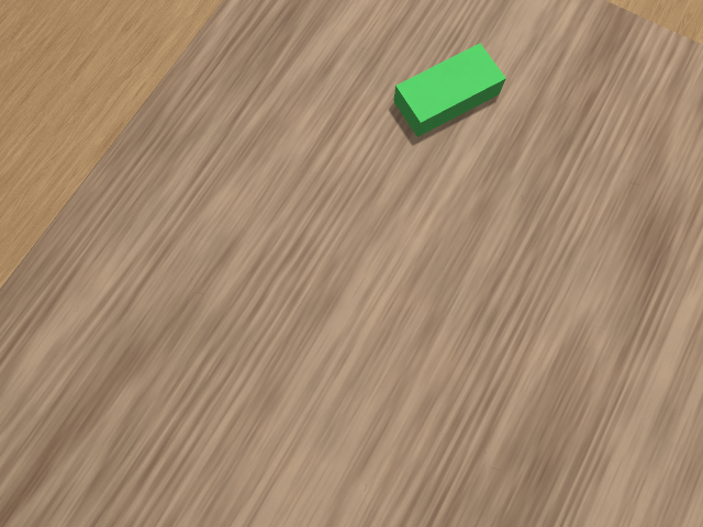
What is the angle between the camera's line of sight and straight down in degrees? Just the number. 16
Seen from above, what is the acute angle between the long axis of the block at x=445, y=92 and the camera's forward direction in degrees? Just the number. 61
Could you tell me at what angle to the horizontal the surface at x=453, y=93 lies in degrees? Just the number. 0
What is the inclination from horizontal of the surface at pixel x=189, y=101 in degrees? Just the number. 0
